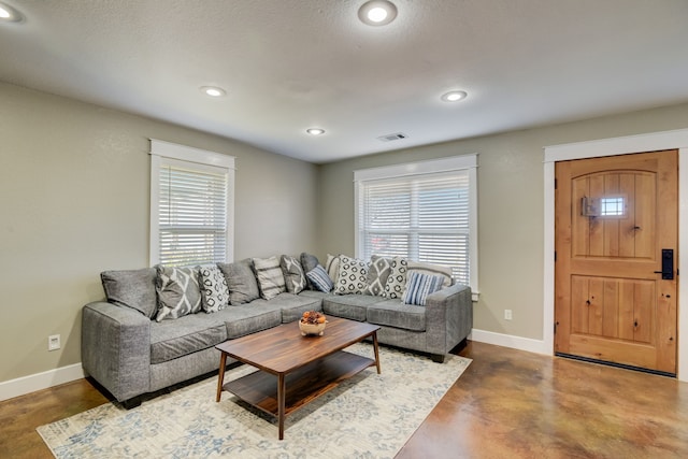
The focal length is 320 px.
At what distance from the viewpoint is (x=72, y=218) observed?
2809 millimetres

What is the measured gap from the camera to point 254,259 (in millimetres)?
4082

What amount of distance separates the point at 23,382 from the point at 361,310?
297 centimetres

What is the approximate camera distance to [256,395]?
2.26 m

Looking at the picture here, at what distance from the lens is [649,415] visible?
229cm

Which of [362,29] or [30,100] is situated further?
[30,100]

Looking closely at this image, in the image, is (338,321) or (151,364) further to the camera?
(338,321)

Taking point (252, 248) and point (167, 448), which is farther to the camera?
point (252, 248)

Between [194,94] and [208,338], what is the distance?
208cm

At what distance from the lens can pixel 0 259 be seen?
2.46 m

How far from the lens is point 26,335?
8.44ft

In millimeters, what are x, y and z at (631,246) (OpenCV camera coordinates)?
(2768, 166, 3092)

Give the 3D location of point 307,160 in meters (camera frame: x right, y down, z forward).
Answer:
(-0.58, -1.11, 5.17)

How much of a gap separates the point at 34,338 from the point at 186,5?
282 centimetres

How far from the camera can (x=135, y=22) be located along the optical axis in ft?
5.89

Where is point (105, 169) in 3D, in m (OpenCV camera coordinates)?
(-2.23, -0.56, 3.01)

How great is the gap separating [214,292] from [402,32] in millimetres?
2848

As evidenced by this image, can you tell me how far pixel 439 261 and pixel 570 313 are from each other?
1.49 meters

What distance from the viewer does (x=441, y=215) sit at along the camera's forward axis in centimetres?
423

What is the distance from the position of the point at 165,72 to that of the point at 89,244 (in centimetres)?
171

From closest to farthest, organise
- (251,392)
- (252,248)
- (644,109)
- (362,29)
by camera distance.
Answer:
(362,29) < (251,392) < (644,109) < (252,248)

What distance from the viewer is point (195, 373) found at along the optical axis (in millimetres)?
2654

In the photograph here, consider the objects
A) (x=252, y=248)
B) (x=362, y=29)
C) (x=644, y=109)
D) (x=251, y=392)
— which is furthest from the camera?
(x=252, y=248)
